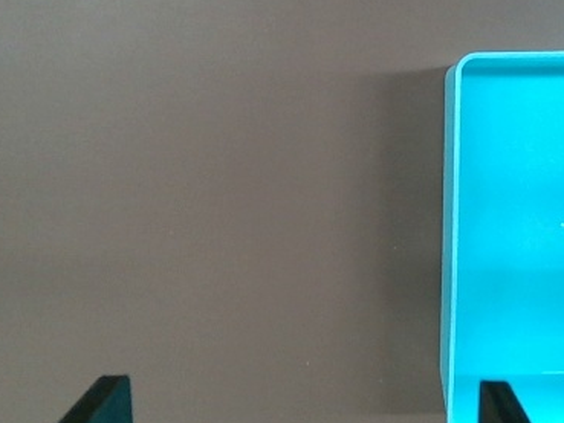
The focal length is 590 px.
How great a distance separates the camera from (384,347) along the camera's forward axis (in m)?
0.565

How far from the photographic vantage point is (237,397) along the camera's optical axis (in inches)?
23.35

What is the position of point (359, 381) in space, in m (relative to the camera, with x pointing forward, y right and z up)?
(0.576, 0.076, -0.163)

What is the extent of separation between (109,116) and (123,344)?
217 mm

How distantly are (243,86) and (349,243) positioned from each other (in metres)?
0.170

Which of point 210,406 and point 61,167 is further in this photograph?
point 210,406

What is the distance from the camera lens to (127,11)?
515mm

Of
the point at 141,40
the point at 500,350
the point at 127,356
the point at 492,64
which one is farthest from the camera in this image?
the point at 127,356

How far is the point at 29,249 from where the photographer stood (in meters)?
0.578

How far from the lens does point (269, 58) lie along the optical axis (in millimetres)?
511

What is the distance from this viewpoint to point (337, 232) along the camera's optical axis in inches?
21.36

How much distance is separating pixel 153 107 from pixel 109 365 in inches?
10.01

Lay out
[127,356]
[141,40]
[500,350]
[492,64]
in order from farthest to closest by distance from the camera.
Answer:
[127,356] > [500,350] > [141,40] > [492,64]

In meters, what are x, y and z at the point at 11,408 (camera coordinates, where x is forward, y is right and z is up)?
(0.621, -0.263, -0.192)

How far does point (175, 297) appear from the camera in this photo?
0.574 meters

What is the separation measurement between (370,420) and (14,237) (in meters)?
0.379

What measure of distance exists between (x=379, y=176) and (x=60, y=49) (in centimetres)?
30.1

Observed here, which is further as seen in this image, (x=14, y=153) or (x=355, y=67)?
(x=14, y=153)

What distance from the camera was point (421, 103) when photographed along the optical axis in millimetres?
506

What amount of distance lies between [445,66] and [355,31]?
8.4 cm

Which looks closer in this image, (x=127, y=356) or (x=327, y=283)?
(x=327, y=283)

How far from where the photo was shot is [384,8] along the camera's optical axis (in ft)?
1.610

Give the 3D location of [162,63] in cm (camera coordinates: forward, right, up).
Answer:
(52.3, -10.3, 12.9)
